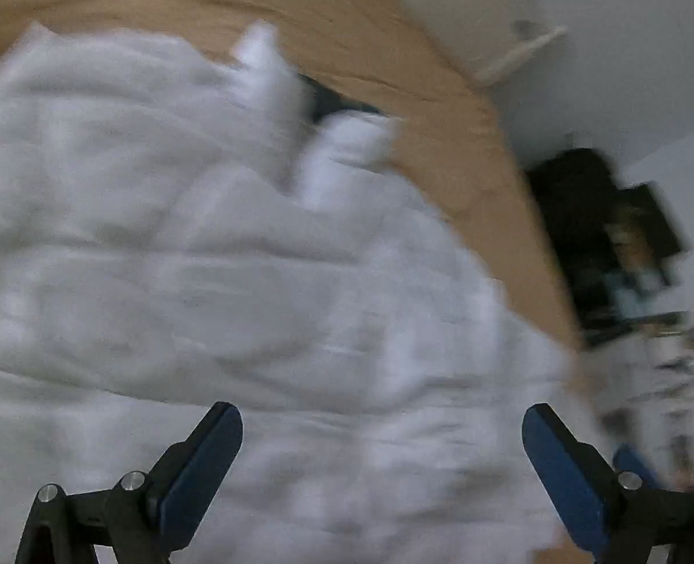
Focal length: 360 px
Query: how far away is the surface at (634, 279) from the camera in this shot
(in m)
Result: The depth is 1.301 metres.
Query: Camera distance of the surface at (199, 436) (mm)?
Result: It's roughly 83 millimetres from the lens.
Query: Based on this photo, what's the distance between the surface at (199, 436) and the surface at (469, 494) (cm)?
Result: Just about 36.0 centimetres.
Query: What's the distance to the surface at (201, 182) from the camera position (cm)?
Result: Estimated at 28.0 centimetres.
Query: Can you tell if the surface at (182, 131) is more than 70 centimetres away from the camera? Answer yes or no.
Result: No
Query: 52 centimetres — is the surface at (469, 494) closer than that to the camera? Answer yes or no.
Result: Yes
